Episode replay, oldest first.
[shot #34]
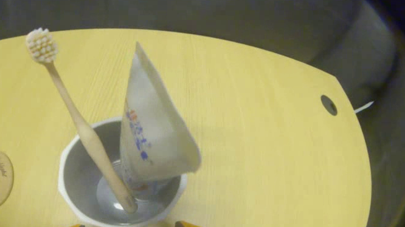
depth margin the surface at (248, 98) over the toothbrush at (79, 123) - 21.8 cm
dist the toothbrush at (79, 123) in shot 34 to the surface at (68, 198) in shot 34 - 5.3 cm
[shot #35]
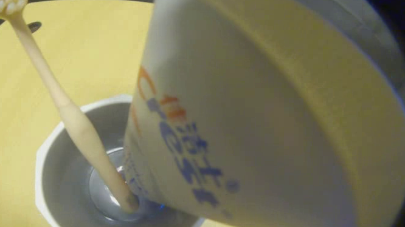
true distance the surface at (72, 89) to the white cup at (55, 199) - 21.7 cm
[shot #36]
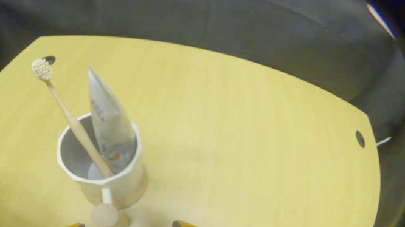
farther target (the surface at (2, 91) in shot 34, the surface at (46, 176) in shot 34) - the surface at (2, 91) in shot 34
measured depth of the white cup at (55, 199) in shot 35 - 6.6 cm
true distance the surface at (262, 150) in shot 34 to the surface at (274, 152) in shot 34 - 2.2 cm
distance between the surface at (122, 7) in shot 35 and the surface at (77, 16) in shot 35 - 10.5 cm
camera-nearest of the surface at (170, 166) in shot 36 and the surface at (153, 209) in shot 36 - the surface at (153, 209) in shot 36
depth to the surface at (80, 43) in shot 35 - 27.9 cm
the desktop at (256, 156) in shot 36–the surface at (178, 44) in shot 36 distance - 34.1 cm
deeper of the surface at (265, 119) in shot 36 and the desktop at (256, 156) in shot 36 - the surface at (265, 119) in shot 36
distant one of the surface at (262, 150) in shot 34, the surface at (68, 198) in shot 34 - the surface at (262, 150) in shot 34
